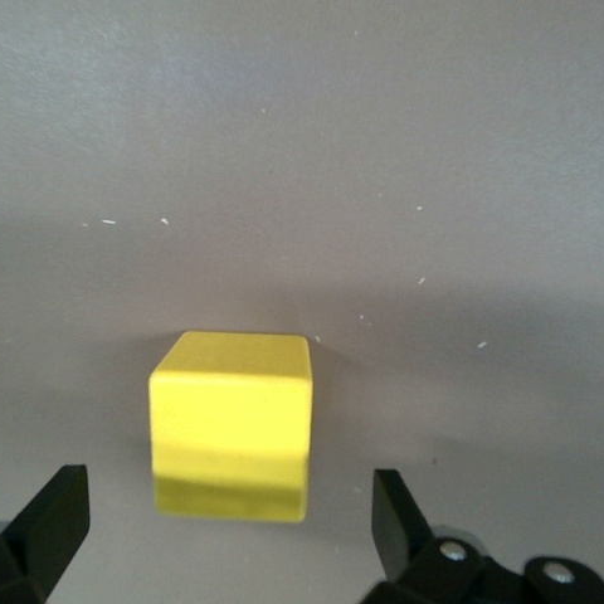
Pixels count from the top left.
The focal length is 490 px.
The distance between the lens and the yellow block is 14.5 cm.
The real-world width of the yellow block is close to 4.8 cm.
